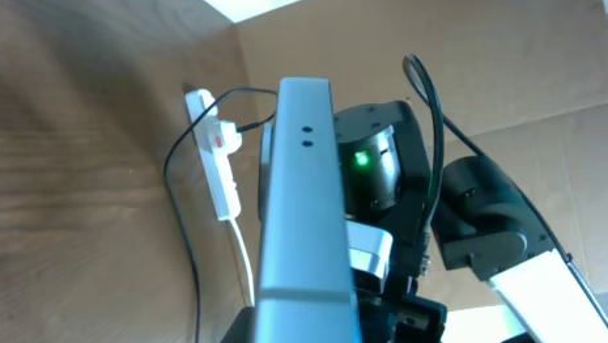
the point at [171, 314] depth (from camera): 46.7 cm
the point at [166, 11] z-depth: 66.7 cm
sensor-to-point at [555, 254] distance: 29.8 cm
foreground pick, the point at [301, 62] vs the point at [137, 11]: the point at [137, 11]
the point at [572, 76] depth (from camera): 95.5 cm
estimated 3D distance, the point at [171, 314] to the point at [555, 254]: 37.7 cm
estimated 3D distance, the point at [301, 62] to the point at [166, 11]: 43.2 cm
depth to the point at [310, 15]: 103.1 cm
